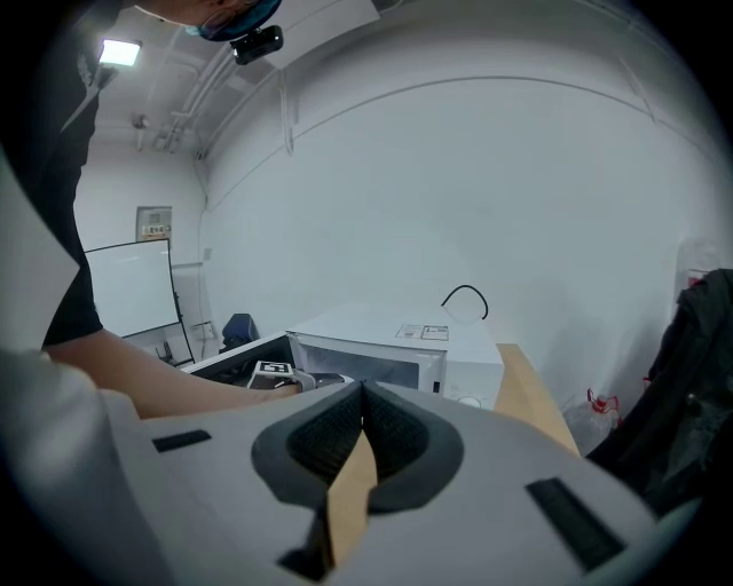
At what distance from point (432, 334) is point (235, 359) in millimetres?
365

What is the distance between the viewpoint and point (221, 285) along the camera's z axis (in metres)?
1.570

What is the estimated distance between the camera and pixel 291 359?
0.368 m

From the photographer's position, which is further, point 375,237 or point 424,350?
point 375,237

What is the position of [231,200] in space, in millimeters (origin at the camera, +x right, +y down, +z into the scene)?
(-1286, -887, 1293)

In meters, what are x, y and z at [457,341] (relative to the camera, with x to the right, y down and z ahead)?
(0.149, 0.079, 0.259)

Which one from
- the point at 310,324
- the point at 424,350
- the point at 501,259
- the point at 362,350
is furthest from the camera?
the point at 501,259

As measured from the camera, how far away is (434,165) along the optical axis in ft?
2.076

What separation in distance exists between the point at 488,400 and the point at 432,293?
1.932 ft

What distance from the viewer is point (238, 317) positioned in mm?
1455

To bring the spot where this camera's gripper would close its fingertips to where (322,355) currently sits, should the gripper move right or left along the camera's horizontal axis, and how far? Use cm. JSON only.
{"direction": "left", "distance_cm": 11.0}

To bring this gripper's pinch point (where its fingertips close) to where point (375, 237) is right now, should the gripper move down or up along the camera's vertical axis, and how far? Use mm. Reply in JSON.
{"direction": "up", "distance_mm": 323}

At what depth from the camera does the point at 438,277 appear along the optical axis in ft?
2.370

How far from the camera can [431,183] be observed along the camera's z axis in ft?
2.158

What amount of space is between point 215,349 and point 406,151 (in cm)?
278.2

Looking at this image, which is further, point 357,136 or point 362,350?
point 357,136

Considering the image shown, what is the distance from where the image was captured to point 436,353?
24.5cm

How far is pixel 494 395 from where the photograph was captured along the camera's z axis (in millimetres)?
184

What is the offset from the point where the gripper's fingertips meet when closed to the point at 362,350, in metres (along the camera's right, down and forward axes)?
(0.000, 0.051, 0.197)

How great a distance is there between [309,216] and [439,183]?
0.716m

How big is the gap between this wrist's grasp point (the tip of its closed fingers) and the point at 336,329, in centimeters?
26.8

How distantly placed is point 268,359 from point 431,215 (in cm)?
77.2

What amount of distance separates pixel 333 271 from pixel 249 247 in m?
0.886

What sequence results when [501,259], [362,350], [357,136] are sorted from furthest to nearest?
[357,136]
[501,259]
[362,350]

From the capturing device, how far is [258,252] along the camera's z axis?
3.941ft

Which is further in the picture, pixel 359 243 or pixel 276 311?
pixel 276 311

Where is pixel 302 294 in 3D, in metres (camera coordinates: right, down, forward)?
(-0.406, 0.009, 1.069)
